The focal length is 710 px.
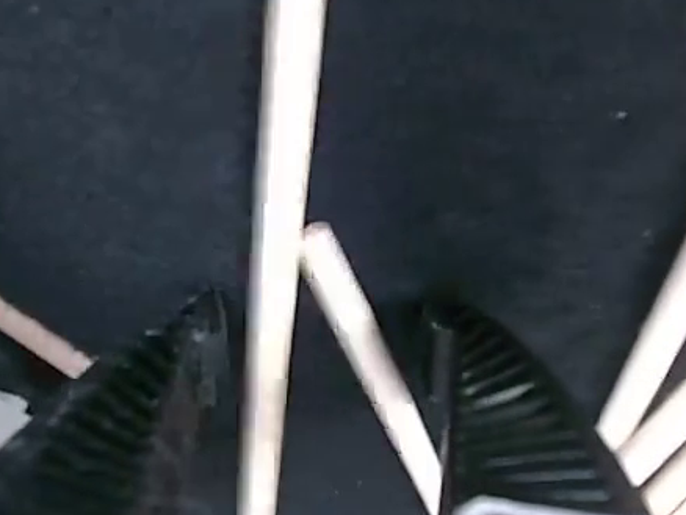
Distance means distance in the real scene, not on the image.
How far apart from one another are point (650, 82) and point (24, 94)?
3.45 inches

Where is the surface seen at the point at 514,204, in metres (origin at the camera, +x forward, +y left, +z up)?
(0.108, -0.025, 0.008)

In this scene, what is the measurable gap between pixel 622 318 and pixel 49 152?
0.094 meters

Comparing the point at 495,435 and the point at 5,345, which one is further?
the point at 5,345

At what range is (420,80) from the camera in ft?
0.316

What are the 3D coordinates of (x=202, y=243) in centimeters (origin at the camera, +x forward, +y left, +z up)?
(11.6, 2.3, 0.2)

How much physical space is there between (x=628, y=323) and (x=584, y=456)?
3.4 cm

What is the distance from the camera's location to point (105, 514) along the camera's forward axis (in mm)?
85

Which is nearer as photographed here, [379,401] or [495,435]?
[495,435]

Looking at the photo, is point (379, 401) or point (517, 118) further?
point (379, 401)

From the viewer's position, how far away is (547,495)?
8.8 centimetres

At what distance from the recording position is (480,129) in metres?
0.101

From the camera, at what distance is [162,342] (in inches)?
4.31

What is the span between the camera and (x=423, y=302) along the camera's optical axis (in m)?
0.120

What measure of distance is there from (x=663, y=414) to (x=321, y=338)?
2.36 inches

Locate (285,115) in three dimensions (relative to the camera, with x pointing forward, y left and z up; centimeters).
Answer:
(10.0, 0.8, 2.0)

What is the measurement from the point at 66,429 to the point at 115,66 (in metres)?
0.051

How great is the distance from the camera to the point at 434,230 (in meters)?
0.111

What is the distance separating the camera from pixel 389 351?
0.415 feet

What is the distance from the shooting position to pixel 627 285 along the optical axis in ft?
0.377

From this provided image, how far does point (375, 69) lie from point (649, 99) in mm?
36
